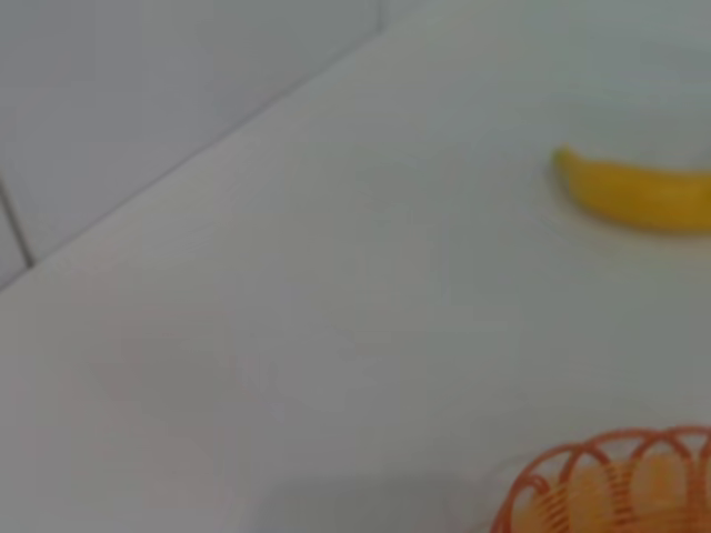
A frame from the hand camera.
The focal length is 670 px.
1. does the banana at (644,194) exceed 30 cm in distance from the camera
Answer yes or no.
Yes.
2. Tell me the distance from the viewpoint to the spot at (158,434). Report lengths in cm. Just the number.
33.4
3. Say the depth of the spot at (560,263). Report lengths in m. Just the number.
0.416
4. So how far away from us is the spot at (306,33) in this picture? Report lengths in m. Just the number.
0.560
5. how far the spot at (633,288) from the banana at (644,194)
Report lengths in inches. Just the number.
2.6
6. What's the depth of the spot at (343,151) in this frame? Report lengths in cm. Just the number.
51.1
